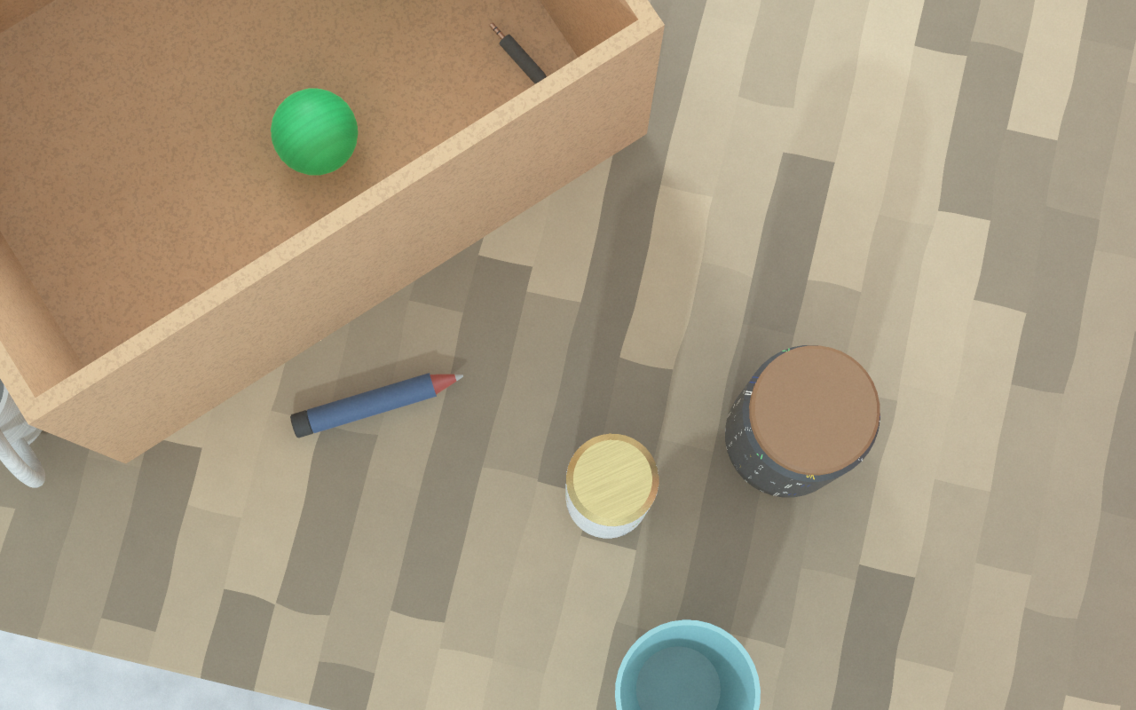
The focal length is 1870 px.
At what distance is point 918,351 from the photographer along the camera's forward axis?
1209mm

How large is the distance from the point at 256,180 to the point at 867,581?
0.472 m

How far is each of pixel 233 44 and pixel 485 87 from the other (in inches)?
6.65

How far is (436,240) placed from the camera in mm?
1148

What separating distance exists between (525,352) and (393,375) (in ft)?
0.284

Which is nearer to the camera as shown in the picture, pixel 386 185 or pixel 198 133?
pixel 386 185

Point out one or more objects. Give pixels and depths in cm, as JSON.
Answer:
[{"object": "plug", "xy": [519, 56], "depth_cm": 122.5}, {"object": "marker", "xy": [370, 403], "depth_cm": 118.7}]

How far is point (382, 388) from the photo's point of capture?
119.1 centimetres

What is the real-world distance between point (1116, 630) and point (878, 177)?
0.328m

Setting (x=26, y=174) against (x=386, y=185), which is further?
(x=26, y=174)

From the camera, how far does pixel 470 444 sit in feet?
3.934

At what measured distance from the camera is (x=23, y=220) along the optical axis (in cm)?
121.7

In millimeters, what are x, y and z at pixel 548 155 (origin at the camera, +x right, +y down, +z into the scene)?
(-11, -120, 1125)

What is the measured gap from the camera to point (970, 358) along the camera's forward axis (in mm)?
1208

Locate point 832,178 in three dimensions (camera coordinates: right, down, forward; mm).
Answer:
(174, -116, 1226)

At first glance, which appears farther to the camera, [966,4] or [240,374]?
[966,4]

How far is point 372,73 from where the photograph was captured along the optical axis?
123.3cm

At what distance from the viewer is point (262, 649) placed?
1179 millimetres
